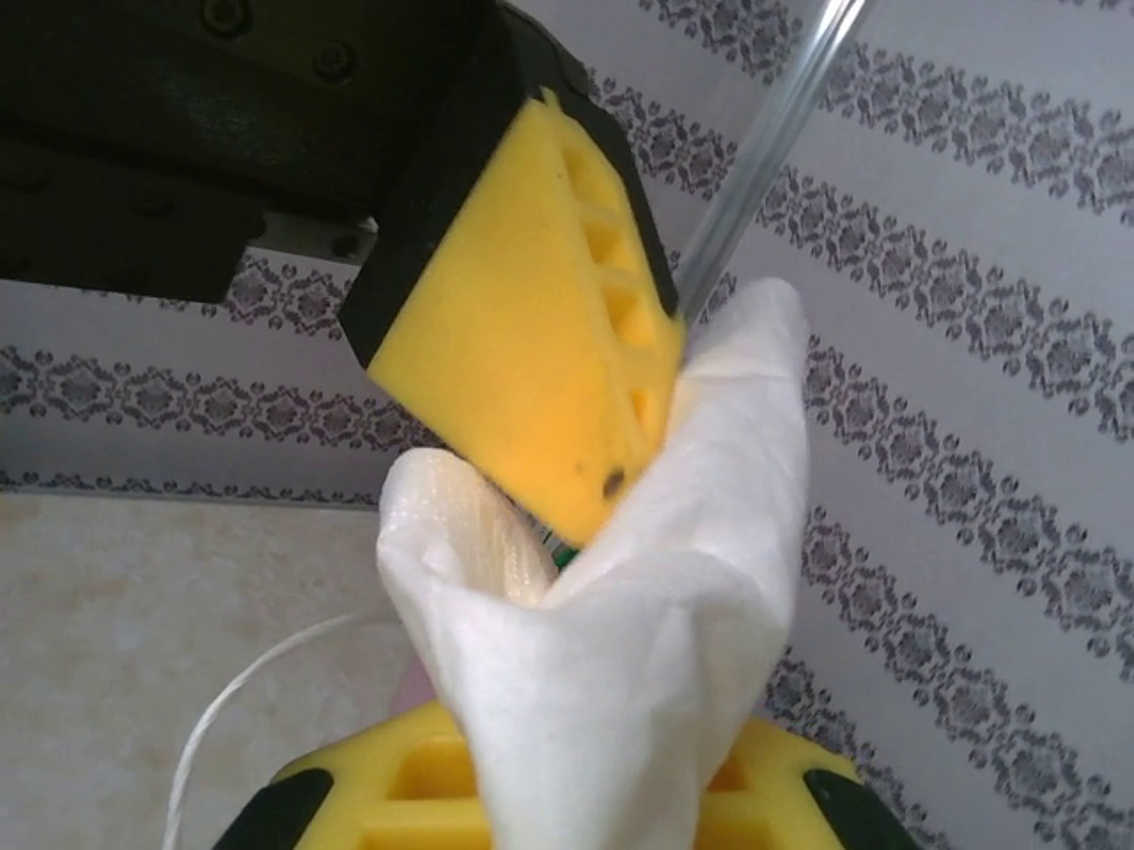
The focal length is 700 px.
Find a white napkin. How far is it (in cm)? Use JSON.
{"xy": [544, 654], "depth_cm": 5.9}
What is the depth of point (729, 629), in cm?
6.8
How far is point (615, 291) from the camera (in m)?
0.102
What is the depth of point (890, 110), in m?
0.693
